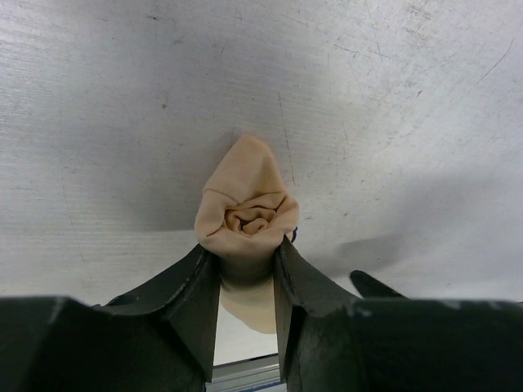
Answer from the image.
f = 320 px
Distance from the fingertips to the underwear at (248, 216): 18 mm.
